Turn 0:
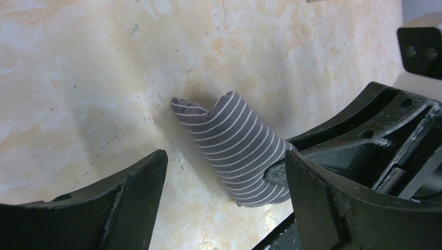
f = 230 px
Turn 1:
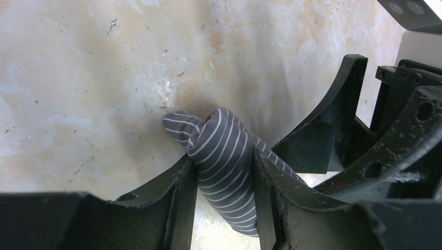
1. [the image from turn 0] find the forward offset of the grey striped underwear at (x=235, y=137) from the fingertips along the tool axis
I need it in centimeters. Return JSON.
{"value_cm": 1.5}
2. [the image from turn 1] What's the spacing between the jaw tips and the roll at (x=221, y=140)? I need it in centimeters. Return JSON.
{"value_cm": 2.2}
